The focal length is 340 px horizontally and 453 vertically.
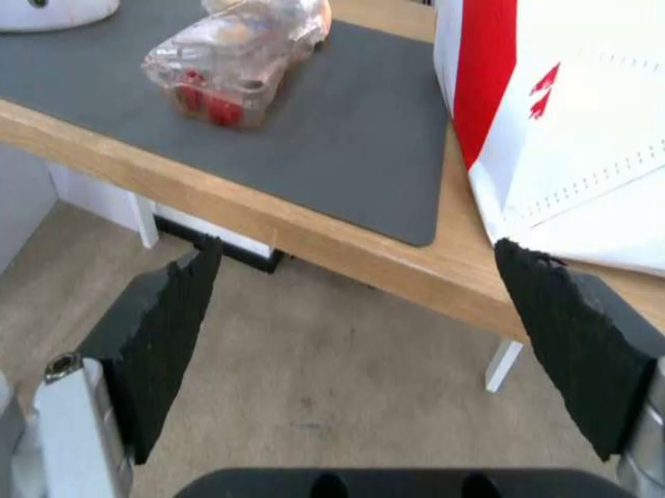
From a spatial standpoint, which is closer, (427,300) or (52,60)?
(427,300)

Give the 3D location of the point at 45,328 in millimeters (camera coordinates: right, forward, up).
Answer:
(-869, 999, -193)

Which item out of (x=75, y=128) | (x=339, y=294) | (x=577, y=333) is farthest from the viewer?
(x=339, y=294)

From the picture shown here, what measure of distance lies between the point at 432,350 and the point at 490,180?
102.4 cm

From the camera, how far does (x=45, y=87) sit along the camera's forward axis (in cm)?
29.9

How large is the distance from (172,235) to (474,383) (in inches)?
46.72

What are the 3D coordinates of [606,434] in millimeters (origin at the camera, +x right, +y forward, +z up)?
(65, 80, -35)

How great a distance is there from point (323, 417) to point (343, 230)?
0.84 m

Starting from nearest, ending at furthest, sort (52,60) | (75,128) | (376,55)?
1. (75,128)
2. (52,60)
3. (376,55)

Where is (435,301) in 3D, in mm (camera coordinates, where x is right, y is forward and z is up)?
(68, 227, -29)

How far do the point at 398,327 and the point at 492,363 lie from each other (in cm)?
31.8

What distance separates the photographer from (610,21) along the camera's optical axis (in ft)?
0.54

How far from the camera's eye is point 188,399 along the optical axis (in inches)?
37.42

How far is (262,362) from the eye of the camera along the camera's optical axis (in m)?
1.05

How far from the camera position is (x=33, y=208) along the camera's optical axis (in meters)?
1.20

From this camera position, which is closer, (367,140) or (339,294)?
(367,140)

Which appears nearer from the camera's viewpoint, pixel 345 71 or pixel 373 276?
pixel 373 276

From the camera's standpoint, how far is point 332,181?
266 millimetres

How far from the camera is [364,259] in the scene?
0.23 metres

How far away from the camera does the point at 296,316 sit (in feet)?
3.85

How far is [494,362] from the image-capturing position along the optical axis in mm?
1085

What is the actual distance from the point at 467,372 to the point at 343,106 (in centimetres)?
100.2

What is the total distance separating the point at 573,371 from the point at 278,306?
1.14 metres
